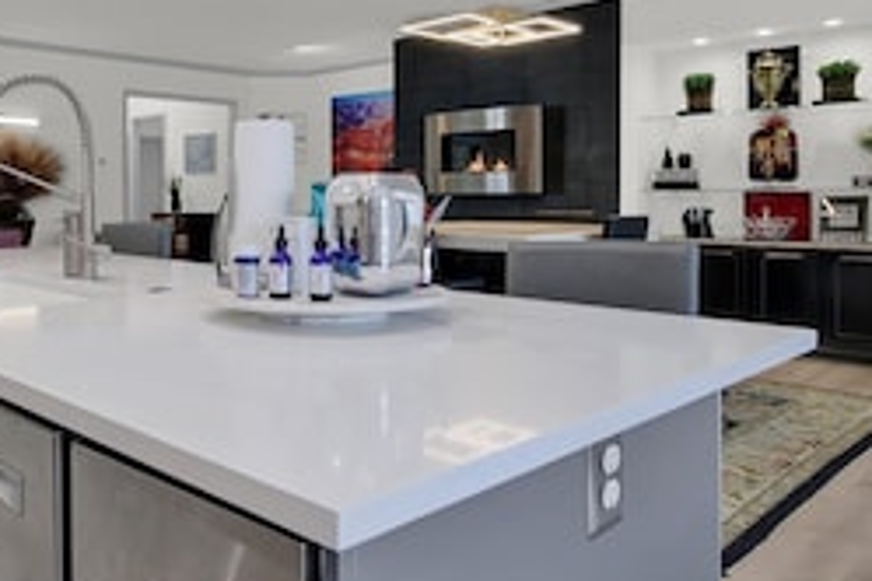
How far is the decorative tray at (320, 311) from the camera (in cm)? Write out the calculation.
Opposite edges: (218, 312), (449, 303)
Real size ≈ 38.2 cm
Size in the image = √((449 - 218)² + (312 - 303)²) = 231 px
Focal length ≈ 880 px
Depth = focal length · real size / size in the image = 880 · 38.2 / 231 = 145.5 cm
